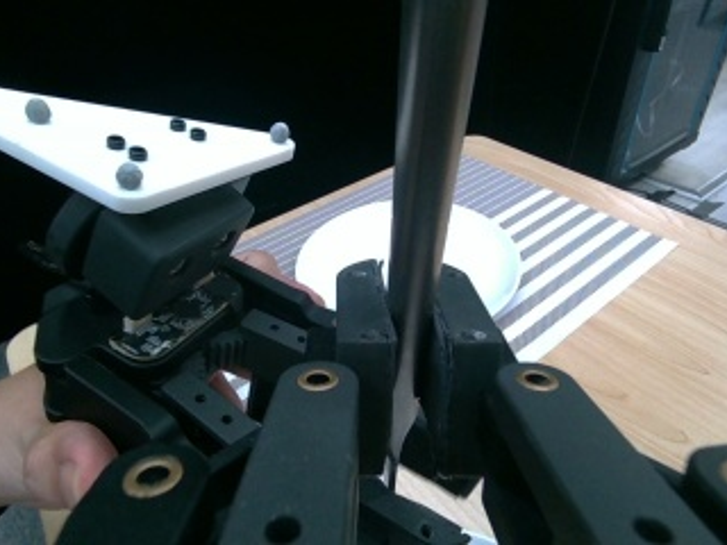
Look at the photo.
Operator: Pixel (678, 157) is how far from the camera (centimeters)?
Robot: The camera is 189.4 cm from pixel (678, 157).
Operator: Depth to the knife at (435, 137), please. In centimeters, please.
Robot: Estimated at 6.6 cm.
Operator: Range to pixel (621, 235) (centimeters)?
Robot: It's roughly 48.2 cm from the lens.
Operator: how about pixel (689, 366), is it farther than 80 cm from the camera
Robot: No
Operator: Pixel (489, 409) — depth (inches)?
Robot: 3.0 in.
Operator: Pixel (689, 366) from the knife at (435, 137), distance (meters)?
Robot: That's roughly 0.376 m.
